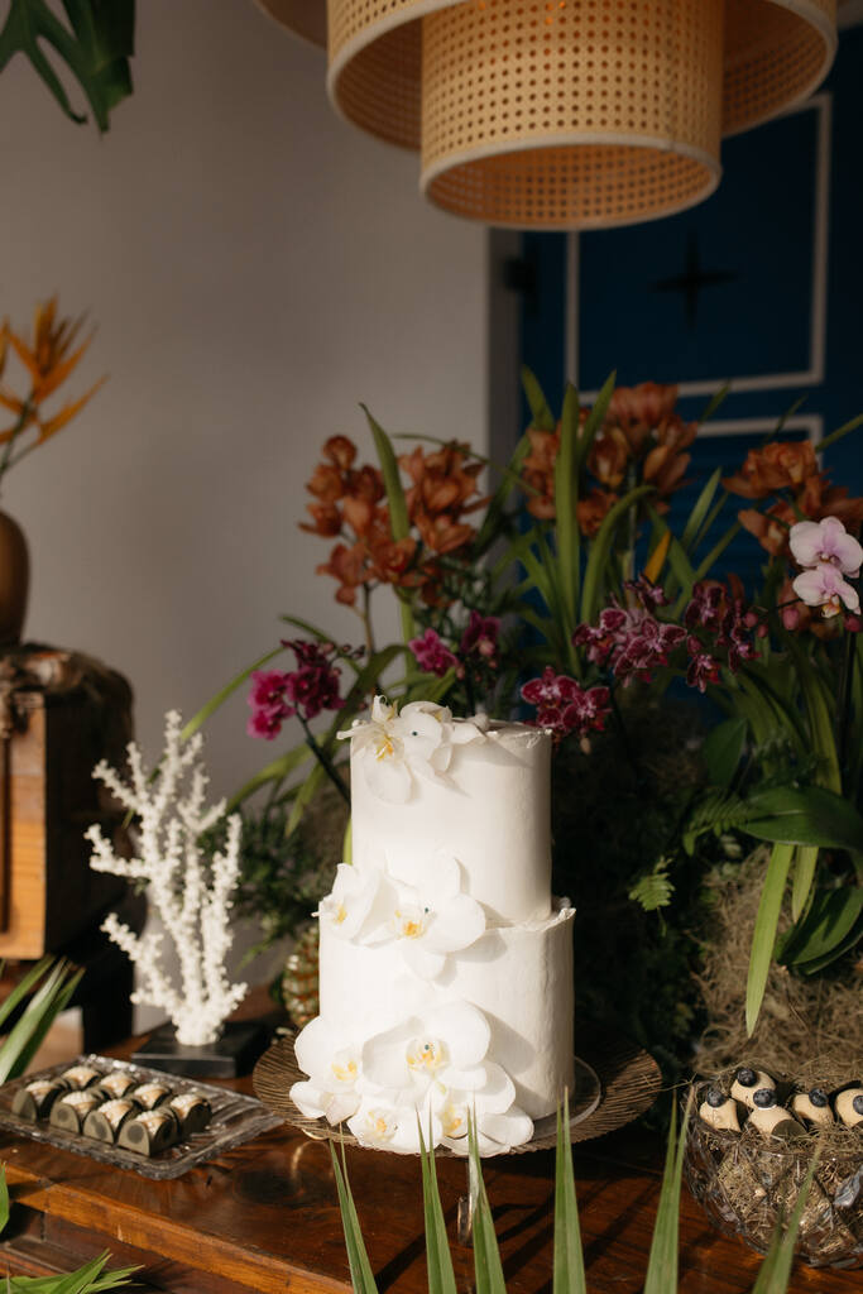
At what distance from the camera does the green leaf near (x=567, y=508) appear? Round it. I'd say 63in.
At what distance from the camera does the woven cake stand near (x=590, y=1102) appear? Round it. I'd say 52in.
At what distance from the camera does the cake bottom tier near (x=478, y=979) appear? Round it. I'd say 50in.
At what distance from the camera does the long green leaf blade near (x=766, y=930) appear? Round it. I'd say 54in.
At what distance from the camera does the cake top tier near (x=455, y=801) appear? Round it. I'd say 50in.
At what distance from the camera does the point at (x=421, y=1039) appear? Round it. I'd say 49in.
